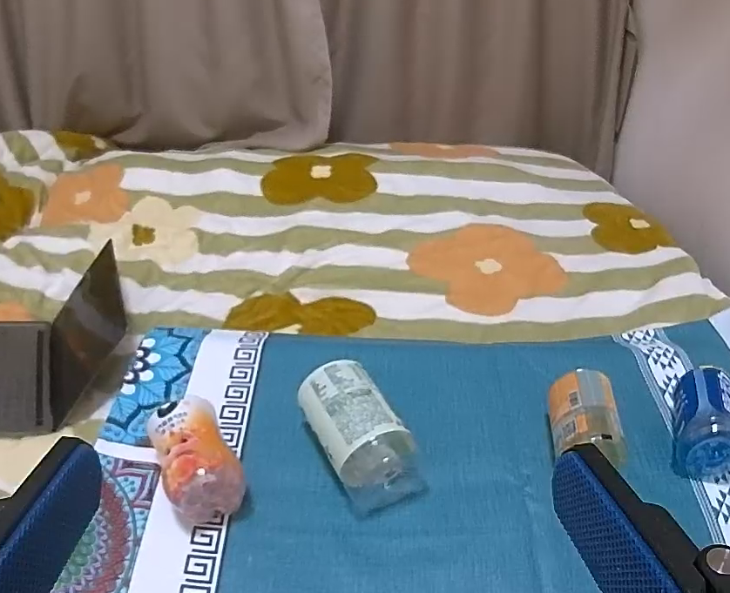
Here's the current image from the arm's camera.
- Do you think the white printed label seen at (x=359, y=427) or point (x=151, y=131) is closer to the camera?
- The white printed label seen at (x=359, y=427)
- Do you think the bed seen at (x=246, y=227) or the orange-red patterned cup seen at (x=194, y=454) is closer to the camera?
- The orange-red patterned cup
- Do you think the open laptop seen at (x=19, y=367) or the orange-labelled cup seen at (x=581, y=411) is closer to the camera?
- The orange-labelled cup
- Do you think point (x=112, y=215) or point (x=384, y=2) is closer to the camera?
- Point (x=112, y=215)
- What's farther from the viewpoint: point (x=98, y=63) or point (x=268, y=215)?
- Point (x=98, y=63)
- Depth reading at point (x=279, y=177) in m?
- 1.217 m
- Range to point (x=13, y=139) in m?
- 1.232 m
